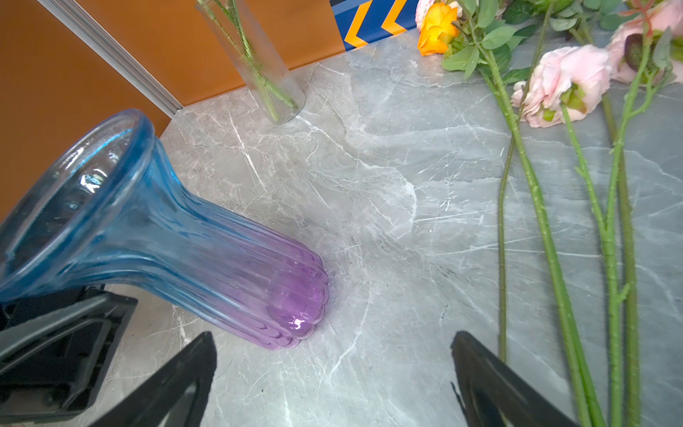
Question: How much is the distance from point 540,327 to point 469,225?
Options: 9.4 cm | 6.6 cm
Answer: 9.4 cm

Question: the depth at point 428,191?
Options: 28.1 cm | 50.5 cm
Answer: 28.1 cm

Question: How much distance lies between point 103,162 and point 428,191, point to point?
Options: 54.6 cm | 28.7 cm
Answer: 28.7 cm

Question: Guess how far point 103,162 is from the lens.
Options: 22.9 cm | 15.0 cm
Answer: 15.0 cm

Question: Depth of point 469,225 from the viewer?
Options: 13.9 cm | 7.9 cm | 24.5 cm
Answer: 24.5 cm

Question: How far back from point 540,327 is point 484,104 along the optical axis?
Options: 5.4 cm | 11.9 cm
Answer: 11.9 cm

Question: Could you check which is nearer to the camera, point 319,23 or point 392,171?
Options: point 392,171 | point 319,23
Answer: point 392,171

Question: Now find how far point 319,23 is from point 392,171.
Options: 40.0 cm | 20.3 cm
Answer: 40.0 cm

